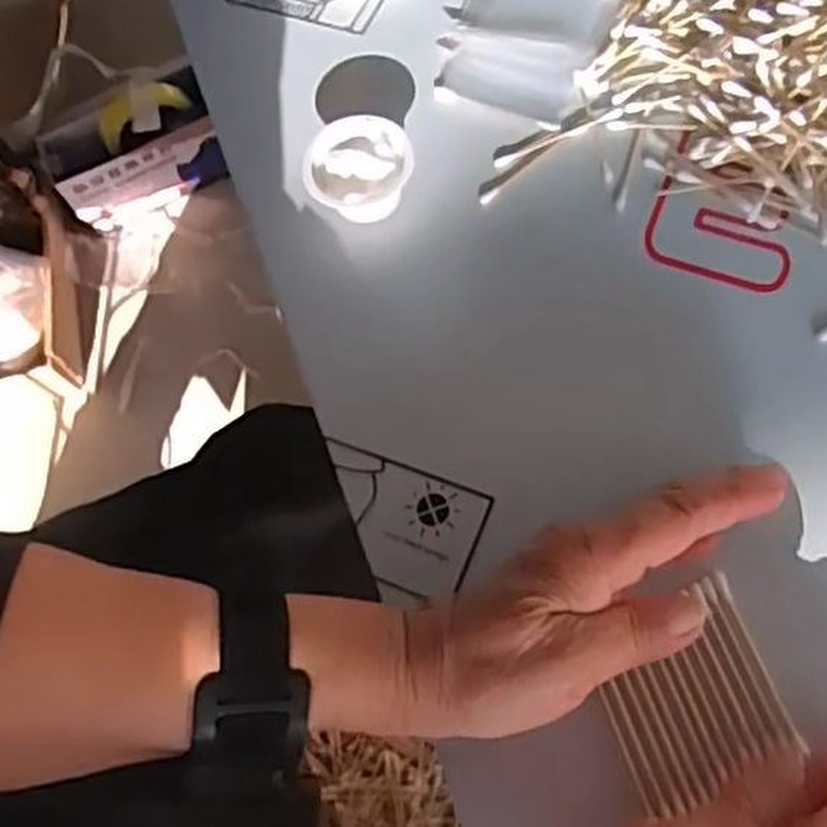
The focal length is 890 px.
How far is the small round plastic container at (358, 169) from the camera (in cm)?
45.1
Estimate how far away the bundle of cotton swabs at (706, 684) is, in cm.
34.3
